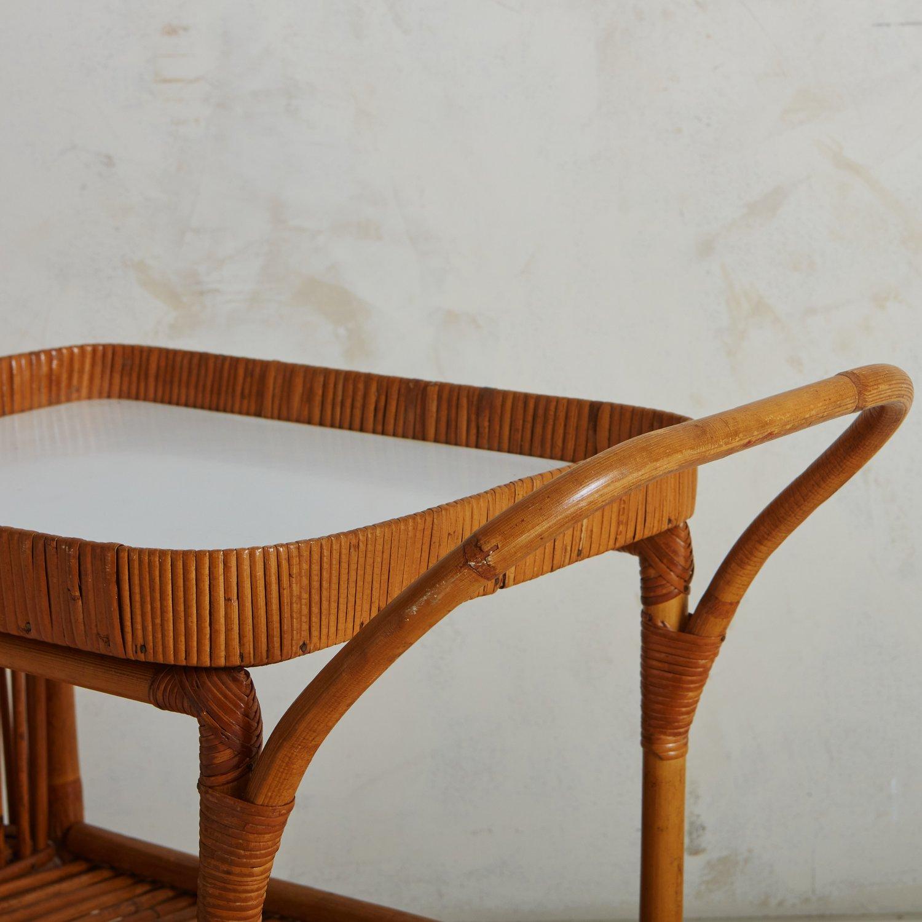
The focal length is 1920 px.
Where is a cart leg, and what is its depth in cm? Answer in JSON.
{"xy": [63, 760], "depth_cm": 159.2}
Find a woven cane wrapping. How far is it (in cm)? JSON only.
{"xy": [671, 684], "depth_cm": 130.1}
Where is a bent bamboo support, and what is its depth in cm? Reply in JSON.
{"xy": [579, 503], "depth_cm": 92.0}
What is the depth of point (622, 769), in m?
2.070
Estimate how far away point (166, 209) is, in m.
1.935
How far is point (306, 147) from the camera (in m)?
1.900
